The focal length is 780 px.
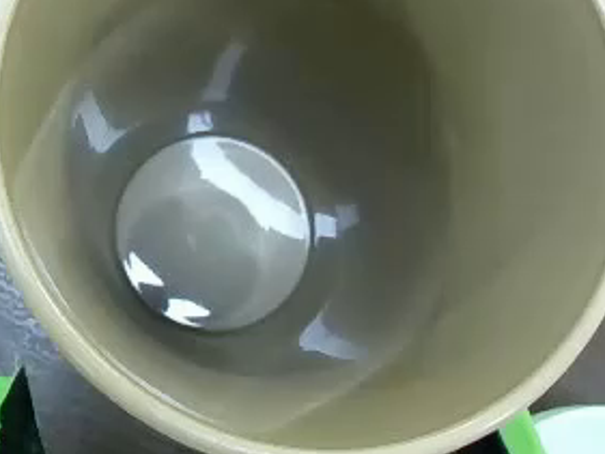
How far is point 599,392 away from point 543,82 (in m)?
0.193

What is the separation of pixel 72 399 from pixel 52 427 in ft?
0.036

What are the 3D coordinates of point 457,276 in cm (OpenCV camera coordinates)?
(2.7, 0.9, 13.7)

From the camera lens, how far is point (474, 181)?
5.47 inches

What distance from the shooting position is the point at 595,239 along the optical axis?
0.103 meters

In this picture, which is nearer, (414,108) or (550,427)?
(414,108)

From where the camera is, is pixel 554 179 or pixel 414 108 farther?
pixel 414 108

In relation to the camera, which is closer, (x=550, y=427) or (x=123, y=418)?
(x=550, y=427)

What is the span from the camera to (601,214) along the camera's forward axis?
10.3cm

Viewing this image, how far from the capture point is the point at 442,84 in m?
0.140

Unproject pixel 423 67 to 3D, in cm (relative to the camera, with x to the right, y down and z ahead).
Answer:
(2.2, -2.9, 14.1)

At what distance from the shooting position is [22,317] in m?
0.234

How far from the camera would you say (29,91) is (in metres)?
0.102

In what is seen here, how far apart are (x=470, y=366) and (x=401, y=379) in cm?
1.7

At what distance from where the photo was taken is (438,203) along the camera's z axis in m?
0.141

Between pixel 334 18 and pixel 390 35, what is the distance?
0.036 ft

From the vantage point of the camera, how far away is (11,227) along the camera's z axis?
83 mm

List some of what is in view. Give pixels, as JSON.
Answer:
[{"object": "brown cup", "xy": [298, 175]}]
